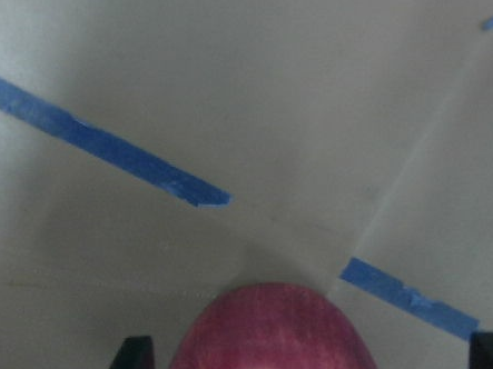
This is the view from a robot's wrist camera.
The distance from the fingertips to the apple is 19 millimetres.
